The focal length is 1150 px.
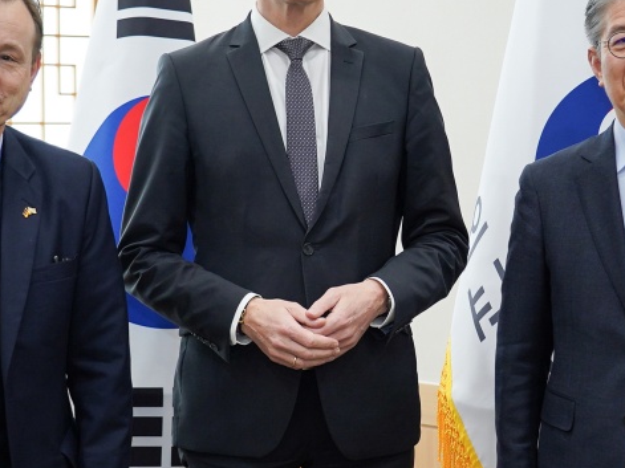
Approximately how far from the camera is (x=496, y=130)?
8.67ft

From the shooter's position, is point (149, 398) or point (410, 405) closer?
point (410, 405)

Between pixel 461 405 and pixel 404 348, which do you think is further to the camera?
pixel 461 405

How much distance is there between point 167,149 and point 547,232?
0.66 metres

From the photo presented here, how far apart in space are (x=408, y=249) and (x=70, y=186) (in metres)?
0.59

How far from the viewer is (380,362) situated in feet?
6.45

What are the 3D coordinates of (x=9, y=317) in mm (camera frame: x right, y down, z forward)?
(-470, 130, 1791)

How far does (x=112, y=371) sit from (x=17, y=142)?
0.41m

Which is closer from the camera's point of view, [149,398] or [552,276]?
[552,276]

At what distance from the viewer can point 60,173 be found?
6.31ft

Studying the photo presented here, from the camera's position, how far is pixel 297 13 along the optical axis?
2.04 m

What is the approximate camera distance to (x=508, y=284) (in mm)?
1946

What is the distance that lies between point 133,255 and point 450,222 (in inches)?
22.3

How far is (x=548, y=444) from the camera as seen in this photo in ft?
6.22

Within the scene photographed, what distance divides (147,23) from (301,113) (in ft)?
3.20

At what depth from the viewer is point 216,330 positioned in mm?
1880

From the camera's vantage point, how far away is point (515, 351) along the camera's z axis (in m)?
1.93

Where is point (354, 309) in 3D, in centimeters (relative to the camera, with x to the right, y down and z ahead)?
(7, 12, 186)

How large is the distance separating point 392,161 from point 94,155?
1052mm

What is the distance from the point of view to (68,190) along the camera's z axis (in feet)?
6.28

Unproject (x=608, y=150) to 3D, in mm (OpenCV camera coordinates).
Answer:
(496, -140, 1928)
